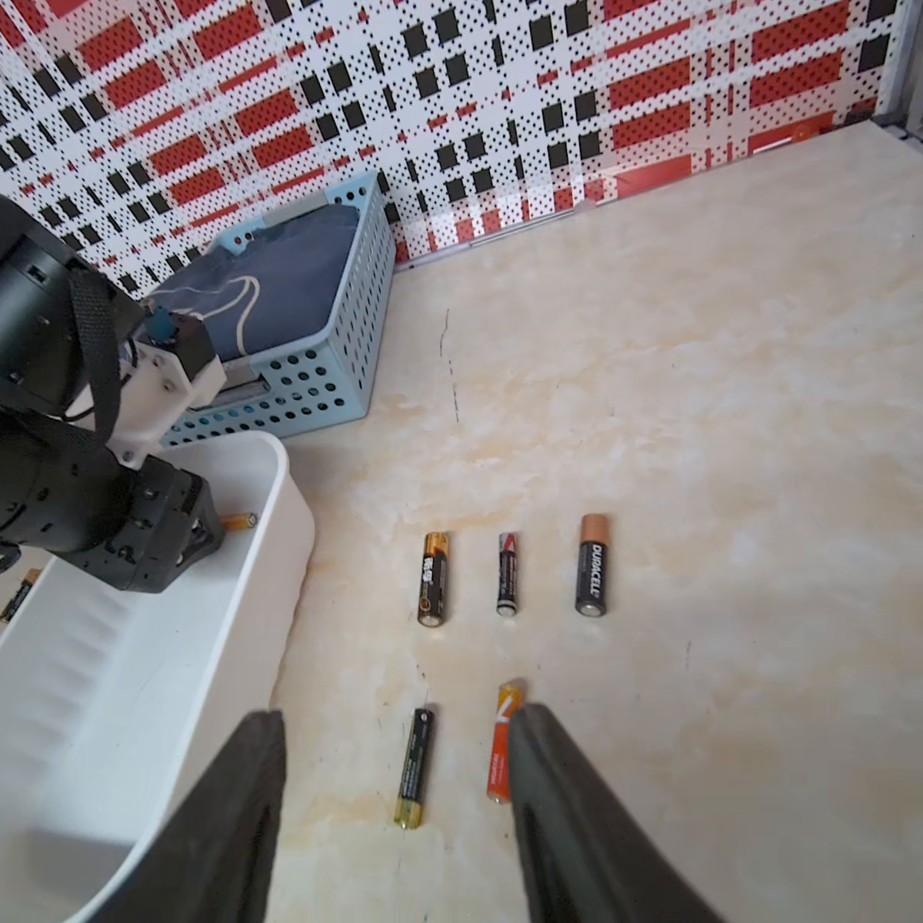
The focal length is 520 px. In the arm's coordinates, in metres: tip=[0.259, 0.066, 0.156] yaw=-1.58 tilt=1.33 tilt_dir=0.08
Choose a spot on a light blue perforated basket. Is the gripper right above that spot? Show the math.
Light blue perforated basket: at (348, 321)
Where the gripper would land: (538, 914)
Error right in the picture: about -0.066 m
Error up in the picture: about 0.330 m
Picture right, in the arm's axes = (cos(yaw), sin(yaw)) = (cos(-1.58), sin(-1.58)) = (-0.009, -1.000)
Picture up, in the arm's axes = (-sin(yaw), cos(yaw)) = (1.000, -0.009)
Move = error right * picture right + error up * picture up = -0.066 * (-0.009, -1.000) + 0.330 * (1.000, -0.009) = (0.331, 0.063) m
Goal = tip + move = (0.259, 0.066) + (0.331, 0.063) = (0.590, 0.129) m
Distance to move = sqrt(0.331^2 + 0.063^2) = 0.337 m
Lined up (within 0.02 m)? 0.337 >= 0.02, so no
